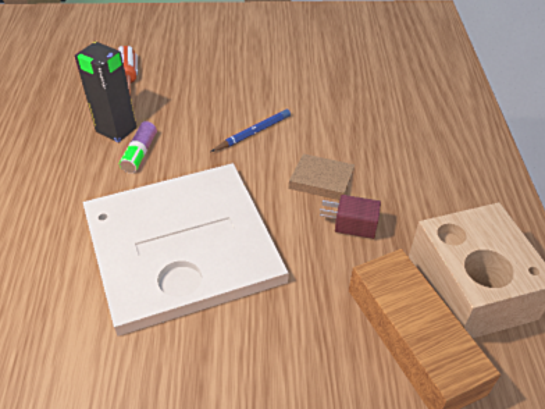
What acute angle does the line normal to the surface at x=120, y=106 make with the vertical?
~90°

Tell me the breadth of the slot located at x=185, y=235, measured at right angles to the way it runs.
~1.7 cm

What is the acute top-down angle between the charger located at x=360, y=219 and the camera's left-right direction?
~13°

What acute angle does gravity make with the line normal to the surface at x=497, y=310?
~90°

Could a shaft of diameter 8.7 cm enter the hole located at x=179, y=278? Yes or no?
no

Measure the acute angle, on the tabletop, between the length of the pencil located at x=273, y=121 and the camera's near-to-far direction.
~51°

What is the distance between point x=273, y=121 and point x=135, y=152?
~17.4 cm

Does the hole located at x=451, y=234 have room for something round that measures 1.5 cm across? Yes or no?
yes

